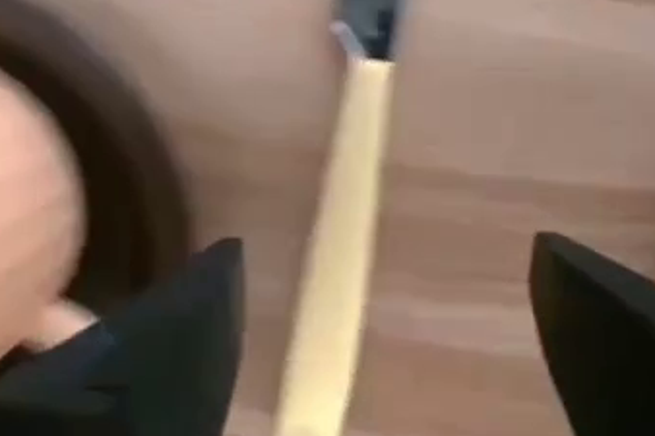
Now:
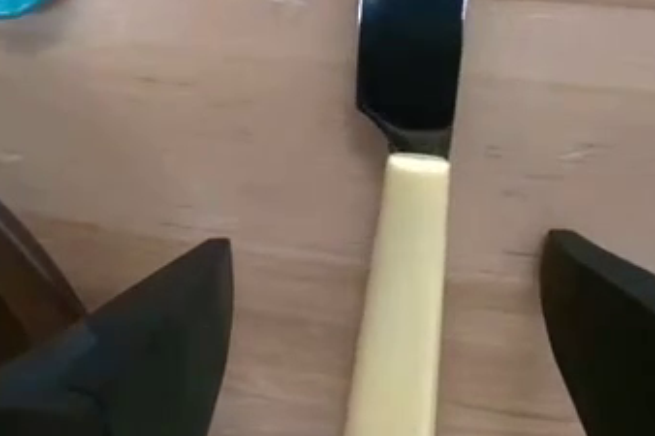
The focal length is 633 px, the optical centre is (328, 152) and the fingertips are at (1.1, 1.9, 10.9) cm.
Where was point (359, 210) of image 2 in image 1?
[324, 105]
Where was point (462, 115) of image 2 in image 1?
[402, 38]
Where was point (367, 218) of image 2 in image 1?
[328, 109]
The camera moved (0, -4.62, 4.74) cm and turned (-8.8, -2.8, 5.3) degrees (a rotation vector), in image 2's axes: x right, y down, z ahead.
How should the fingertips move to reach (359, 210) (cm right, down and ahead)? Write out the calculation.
Match in image 1: (324, 105)
Lens distortion: small
With the camera's turn undone = (324, 105) rotated by (8.8, 2.8, -5.3) degrees = (346, 5)
Disparity in y = 5 − 210 = -205 px
Pixels from centre = 5 − 152 = -147 px
Depth = (focal length × move down − pixels from centre × move ahead) / disparity = (633 × (-4.62) − (-147) × 4.74) / (-205) = (-2924.46 − (-696.78)) / (-205) = -2227.68 / (-205) = 10.9 cm
Right of the camera = (x − centre x) × depth / focal length = (359 − 328) × 10.9 / 633 = 0.5 cm
Down from the camera = (y − centre y) × depth / focal length = (210 − 152) × 10.9 / 633 = 1.0 cm
Offset = (right, down, depth) − fingertips = (0.5, 1.0, 10.9) − (1.1, 1.9, 10.9) = (-0.6, -0.9, 0.0) cm
Between the fingers? yes
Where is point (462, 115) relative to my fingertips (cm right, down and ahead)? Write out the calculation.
Match in image 1: (402, 38)
Lens distortion: small
With the camera's turn undone = (402, 38) rotated by (8.8, 2.8, -5.3) degrees = (421, -75)
Disparity in y = -75 − 115 = -190 px
Pixels from centre = -75 − 152 = -227 px
Depth = (focal length × move down − pixels from centre × move ahead) / disparity = (633 × (-4.62) − (-227) × 4.74) / (-190) = (-2924.46 − (-1075.98)) / (-190) = -1848.48 / (-190) = 9.7 cm
Right of the camera = (x − centre x) × depth / focal length = (462 − 328) × 9.7 / 633 = 2.1 cm
Down from the camera = (y − centre y) × depth / focal length = (115 − 152) × 9.7 / 633 = -0.6 cm
Offset = (right, down, depth) − fingertips = (2.1, -0.6, 9.7) − (1.1, 1.9, 10.9) = (1.0, -2.5, -1.2) cm
Between the fingers? no
